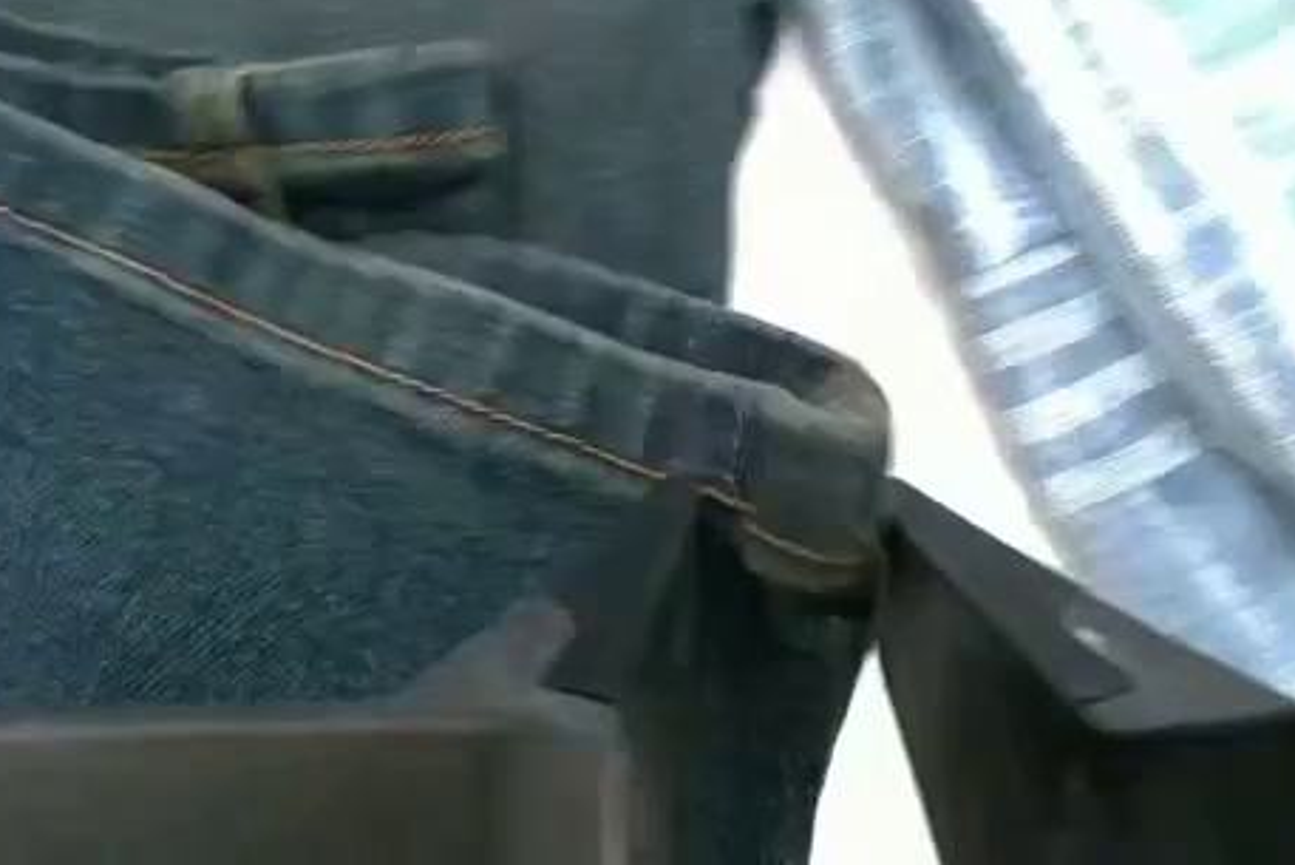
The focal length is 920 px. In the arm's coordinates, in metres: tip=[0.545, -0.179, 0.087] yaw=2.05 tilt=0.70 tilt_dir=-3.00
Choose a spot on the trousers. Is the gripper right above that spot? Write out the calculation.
Trousers: at (772, 511)
Where the gripper would land: (781, 523)
Offset right in the picture ≈ -0.006 m
Offset up in the picture ≈ 0.000 m
Picture right, in the arm's axes = (cos(yaw), sin(yaw)) = (cos(2.05), sin(2.05)) = (-0.461, 0.887)
Picture up, in the arm's axes = (-sin(yaw), cos(yaw)) = (-0.887, -0.461)
Move = offset right * picture right + offset up * picture up = -0.006 * (-0.461, 0.887) + 0.000 * (-0.887, -0.461) = (0.003, -0.005) m
Goal = tip + move = (0.545, -0.179) + (0.003, -0.005) = (0.548, -0.184) m
Length of the move = sqrt(0.003^2 + (-0.005)^2) = 0.006 m
Lined up (within 0.02 m)? 0.006 < 0.02, so yes
